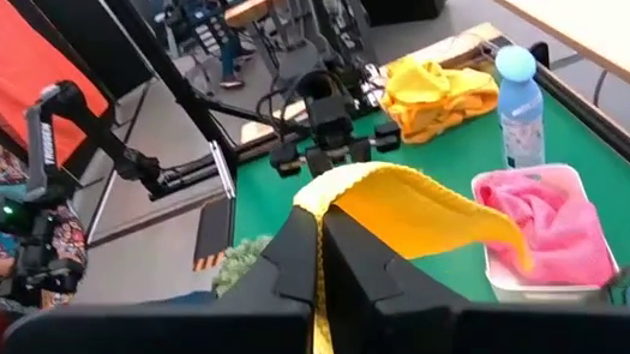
### the yellow cloth located at (436,95) broader than 10cm
(A) No (B) Yes
(B) Yes

### Of the towel located at (556,216) and the yellow cloth located at (436,95), which is a longer way from the camera?
(A) the towel (B) the yellow cloth
(B) the yellow cloth

